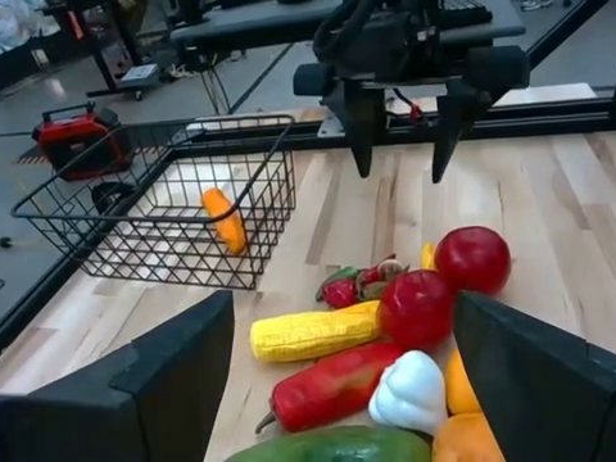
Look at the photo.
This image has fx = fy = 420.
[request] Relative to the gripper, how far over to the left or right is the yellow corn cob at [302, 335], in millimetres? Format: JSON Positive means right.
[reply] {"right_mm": -16}
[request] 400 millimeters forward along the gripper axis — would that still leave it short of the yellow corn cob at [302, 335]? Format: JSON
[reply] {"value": false}
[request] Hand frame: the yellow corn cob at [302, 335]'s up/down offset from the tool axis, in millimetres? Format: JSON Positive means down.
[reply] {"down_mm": 151}
